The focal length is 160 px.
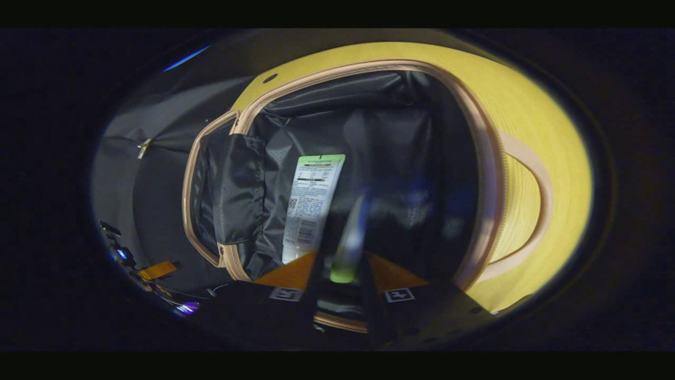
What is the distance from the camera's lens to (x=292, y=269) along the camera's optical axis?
4.23 inches

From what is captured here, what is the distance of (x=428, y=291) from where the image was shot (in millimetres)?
65

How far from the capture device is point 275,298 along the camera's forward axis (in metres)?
0.064

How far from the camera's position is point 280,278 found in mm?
92

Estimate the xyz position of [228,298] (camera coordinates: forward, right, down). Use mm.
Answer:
(52, -60, 59)

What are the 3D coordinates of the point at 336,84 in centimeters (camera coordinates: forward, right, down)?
(12.9, -0.1, -15.1)

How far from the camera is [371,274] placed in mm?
101

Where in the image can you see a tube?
(350,240)

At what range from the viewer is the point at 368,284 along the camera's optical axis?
0.284ft

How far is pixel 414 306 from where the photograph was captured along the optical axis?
0.177ft

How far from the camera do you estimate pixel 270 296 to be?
0.212 ft
